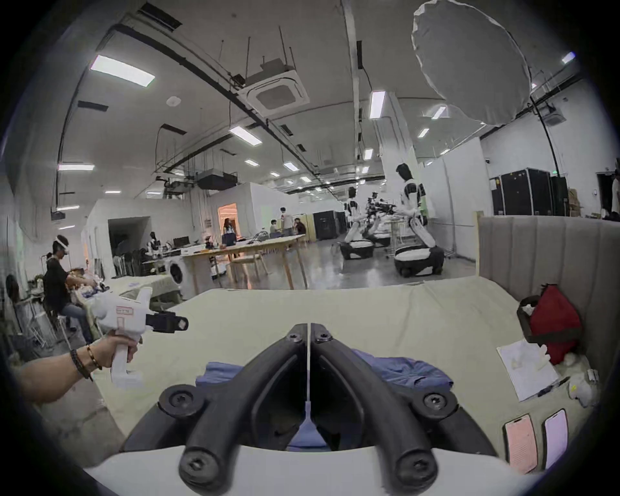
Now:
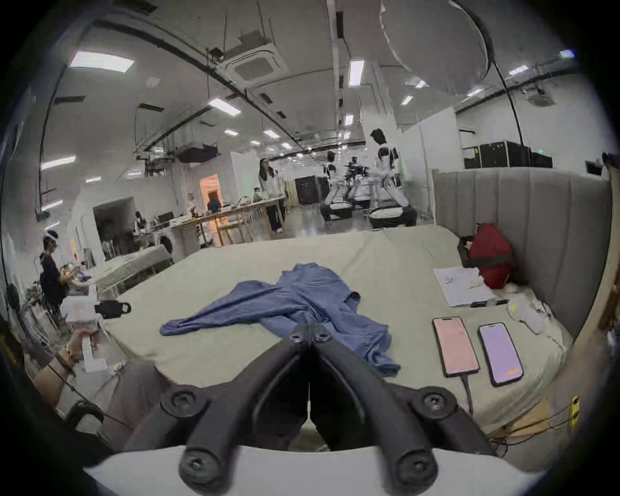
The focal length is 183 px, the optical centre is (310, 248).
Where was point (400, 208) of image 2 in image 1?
[427, 249]
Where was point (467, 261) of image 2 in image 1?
[531, 334]
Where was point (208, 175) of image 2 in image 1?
[227, 203]
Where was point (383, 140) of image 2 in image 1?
[409, 176]
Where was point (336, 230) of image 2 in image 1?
[356, 270]
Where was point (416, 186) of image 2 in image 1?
[440, 223]
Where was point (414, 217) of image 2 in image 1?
[442, 258]
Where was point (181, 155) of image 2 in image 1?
[201, 181]
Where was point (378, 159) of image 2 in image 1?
[405, 196]
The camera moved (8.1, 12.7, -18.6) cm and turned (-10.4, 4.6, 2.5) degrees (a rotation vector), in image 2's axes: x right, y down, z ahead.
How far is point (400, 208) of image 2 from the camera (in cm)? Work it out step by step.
In image 1: (427, 249)
Lens distortion: too large to triangulate
Depth by eye ~ 237.6 cm
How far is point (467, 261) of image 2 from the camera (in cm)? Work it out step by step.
In image 1: (531, 334)
Lens distortion: too large to triangulate
Depth by eye ~ 47.4 cm
